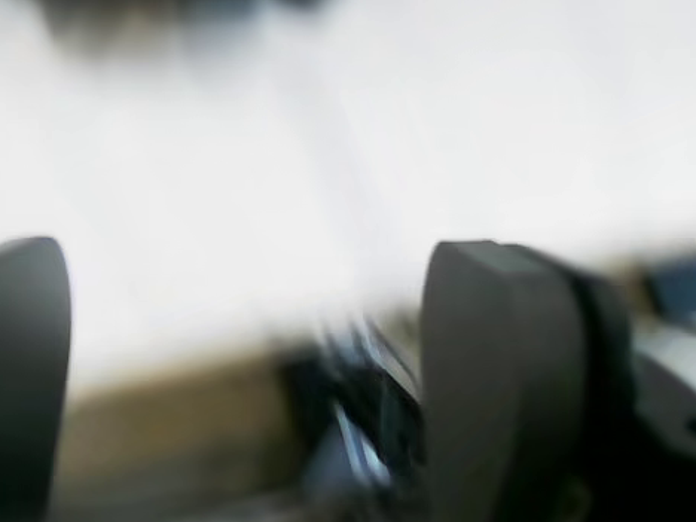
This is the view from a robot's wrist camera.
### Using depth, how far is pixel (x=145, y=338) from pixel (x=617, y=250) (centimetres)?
11

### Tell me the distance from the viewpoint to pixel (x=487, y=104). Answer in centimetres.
20

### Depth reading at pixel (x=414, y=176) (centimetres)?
19

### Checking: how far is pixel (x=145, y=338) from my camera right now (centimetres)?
17

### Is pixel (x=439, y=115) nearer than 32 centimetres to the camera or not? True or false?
True.

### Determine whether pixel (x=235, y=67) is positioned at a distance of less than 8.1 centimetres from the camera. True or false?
False.

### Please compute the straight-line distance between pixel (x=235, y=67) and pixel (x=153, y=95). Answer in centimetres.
2

